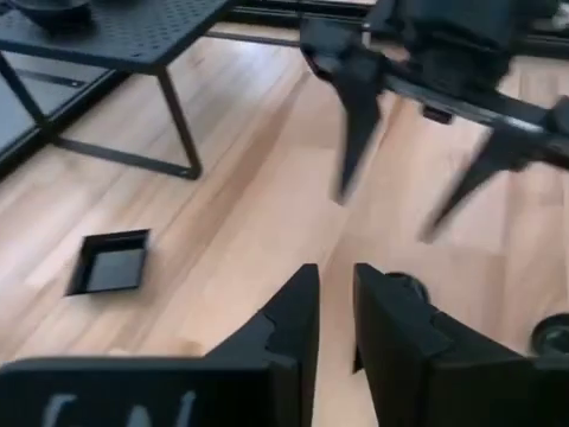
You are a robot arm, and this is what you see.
1. Does the small square plate measure wider than 12 centimetres across? Yes or no?
no
2. Compute the depth of the small square plate in camera coordinates. No need to be exact.
34 centimetres
